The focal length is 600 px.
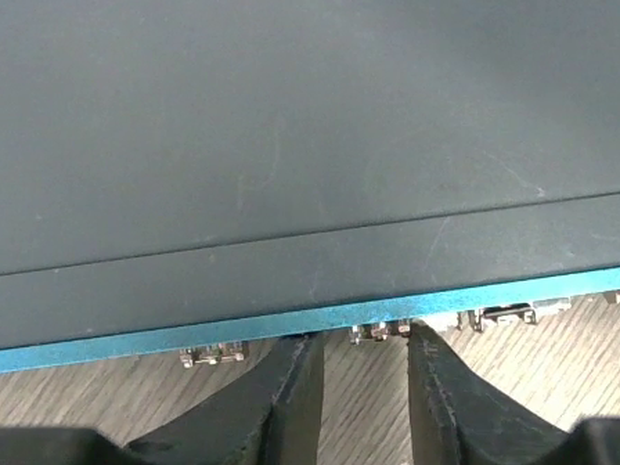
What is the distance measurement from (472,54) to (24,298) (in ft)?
0.36

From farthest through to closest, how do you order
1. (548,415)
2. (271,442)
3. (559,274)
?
(548,415) → (559,274) → (271,442)

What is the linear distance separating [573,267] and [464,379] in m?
0.04

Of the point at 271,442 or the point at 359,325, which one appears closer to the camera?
the point at 271,442

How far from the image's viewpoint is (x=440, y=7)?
0.428 feet

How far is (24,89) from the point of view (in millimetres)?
136

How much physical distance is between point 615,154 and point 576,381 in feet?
0.23

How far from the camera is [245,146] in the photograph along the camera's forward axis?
0.429ft

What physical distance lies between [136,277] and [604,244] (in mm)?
99

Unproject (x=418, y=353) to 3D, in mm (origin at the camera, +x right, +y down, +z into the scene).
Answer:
(22, 24, 115)

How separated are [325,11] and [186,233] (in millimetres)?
56

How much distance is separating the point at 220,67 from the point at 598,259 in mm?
91

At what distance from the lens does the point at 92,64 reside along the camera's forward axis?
0.14 m

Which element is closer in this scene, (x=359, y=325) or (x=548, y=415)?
(x=359, y=325)

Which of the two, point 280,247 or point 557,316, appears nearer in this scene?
point 280,247

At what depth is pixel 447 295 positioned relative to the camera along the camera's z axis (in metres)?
0.12

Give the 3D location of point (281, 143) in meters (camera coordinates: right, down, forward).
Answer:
(-0.006, -0.019, 0.130)

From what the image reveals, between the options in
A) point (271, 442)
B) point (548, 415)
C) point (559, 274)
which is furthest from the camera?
point (548, 415)

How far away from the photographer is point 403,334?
0.14 meters

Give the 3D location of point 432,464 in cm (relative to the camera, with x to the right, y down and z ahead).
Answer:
(1.8, 3.3, 8.2)

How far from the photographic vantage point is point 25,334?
0.13 m

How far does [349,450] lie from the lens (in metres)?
0.16

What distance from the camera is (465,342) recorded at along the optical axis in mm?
162
